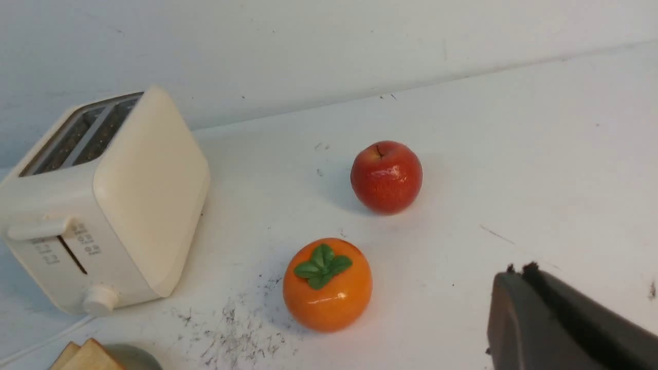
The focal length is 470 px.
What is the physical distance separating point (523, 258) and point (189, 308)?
13.45 inches

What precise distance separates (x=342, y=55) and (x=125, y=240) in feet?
1.505

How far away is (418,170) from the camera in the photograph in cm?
50.6

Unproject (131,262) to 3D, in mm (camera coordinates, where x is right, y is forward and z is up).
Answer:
(-200, 450, -67)

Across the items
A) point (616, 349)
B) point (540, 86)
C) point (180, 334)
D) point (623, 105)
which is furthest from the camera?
point (540, 86)

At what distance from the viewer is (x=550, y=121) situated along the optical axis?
23.29 inches

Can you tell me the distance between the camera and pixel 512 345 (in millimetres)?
84

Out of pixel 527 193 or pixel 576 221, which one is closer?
pixel 576 221

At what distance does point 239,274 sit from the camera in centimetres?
51.8

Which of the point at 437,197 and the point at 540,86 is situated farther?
the point at 540,86

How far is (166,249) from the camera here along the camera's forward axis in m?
0.486

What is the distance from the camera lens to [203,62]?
0.775 meters

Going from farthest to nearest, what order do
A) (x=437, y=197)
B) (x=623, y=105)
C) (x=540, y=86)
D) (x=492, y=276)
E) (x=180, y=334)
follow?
(x=540, y=86) > (x=623, y=105) > (x=437, y=197) > (x=180, y=334) > (x=492, y=276)

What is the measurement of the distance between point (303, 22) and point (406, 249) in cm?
41.9

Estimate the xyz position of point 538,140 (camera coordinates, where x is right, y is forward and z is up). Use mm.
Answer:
(242, 569, 65)

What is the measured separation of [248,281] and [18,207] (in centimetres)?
22.3

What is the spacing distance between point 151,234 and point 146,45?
0.428 m

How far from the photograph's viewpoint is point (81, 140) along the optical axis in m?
0.495

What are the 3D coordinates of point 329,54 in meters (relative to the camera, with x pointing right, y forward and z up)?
(-0.016, 0.749, 0.224)

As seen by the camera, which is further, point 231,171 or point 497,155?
point 231,171

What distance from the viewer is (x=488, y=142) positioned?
591mm

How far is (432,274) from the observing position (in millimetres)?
450

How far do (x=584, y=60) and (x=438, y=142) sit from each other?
26.9cm
